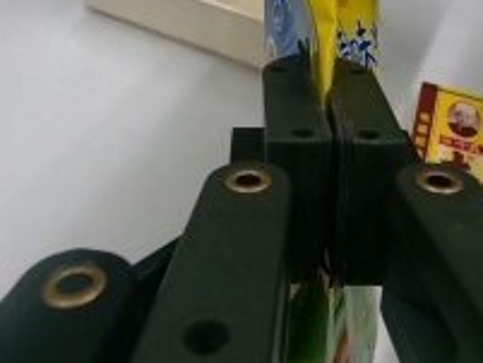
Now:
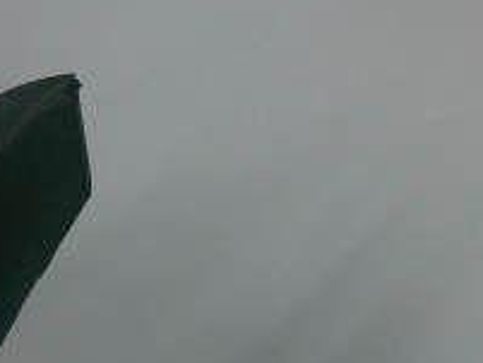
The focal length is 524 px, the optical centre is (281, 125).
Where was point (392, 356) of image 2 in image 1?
out of view
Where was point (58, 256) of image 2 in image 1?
out of view
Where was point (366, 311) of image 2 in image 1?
out of view
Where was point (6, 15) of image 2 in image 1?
out of view
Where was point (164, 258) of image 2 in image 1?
out of view
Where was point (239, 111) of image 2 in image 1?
out of view
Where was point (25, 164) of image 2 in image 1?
on the gripper
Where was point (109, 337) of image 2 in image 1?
out of view
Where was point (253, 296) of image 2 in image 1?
out of view
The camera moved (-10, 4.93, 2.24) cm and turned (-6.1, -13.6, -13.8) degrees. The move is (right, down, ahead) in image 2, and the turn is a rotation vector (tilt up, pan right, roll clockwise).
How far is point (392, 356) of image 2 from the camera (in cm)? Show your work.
Same point in image 1: out of view, so can't triangulate
Depth by eye ≈ 17.9 cm
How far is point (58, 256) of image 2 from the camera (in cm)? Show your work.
Same point in image 1: out of view, so can't triangulate
Depth by eye ≈ 19.3 cm
